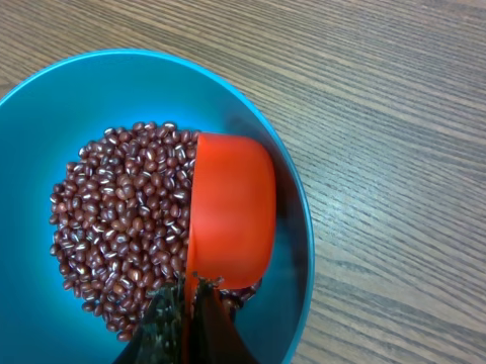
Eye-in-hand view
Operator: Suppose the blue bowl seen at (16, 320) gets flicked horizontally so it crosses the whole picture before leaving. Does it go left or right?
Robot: right
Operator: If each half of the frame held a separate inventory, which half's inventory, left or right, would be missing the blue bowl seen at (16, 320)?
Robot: right
